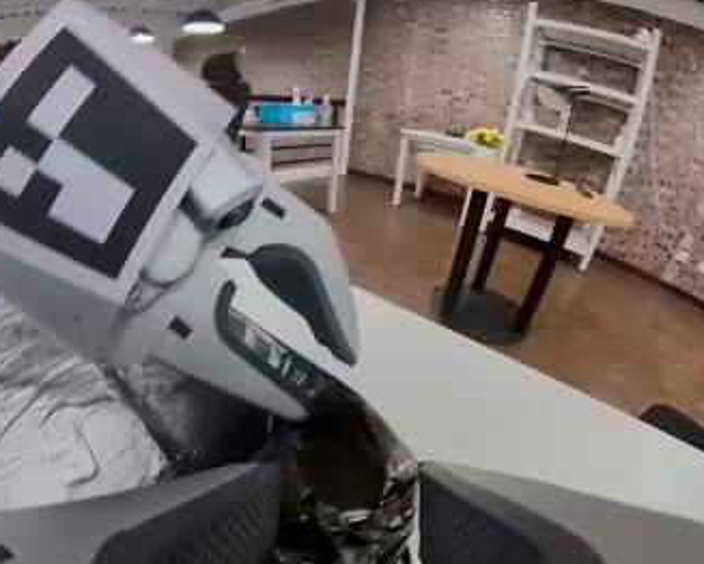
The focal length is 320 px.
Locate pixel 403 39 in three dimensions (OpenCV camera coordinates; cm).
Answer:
(58.0, -276.7, 323.0)

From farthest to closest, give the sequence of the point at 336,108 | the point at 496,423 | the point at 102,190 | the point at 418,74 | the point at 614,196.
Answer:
the point at 336,108
the point at 418,74
the point at 614,196
the point at 496,423
the point at 102,190

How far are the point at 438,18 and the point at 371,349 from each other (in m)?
4.03

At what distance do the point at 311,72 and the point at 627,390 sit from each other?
4890mm

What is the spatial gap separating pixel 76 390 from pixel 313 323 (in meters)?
0.17

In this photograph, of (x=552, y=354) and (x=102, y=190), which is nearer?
(x=102, y=190)

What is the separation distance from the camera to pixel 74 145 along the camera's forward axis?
0.07 m

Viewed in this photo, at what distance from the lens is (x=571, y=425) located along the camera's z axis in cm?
19.2

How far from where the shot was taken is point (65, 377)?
182mm

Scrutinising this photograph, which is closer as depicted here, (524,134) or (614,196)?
(614,196)

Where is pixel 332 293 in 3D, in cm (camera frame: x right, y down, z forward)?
(-1.0, 0.6, 17.2)

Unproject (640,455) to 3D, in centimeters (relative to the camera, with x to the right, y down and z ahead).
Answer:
(20.5, 12.0, 16.6)

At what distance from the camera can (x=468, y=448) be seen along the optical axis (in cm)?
17.7

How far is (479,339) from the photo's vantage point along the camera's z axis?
151.0 centimetres

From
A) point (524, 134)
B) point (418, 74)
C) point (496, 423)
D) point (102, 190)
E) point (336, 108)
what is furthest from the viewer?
point (336, 108)

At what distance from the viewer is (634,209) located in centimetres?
241.4

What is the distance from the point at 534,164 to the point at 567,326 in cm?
192.4

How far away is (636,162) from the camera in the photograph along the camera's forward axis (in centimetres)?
228.2

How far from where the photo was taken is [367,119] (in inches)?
153.63

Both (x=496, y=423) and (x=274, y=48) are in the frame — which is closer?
(x=496, y=423)

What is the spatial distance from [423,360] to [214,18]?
4.88 meters

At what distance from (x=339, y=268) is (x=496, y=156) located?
1.76 metres

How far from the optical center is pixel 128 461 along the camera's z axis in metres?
0.14
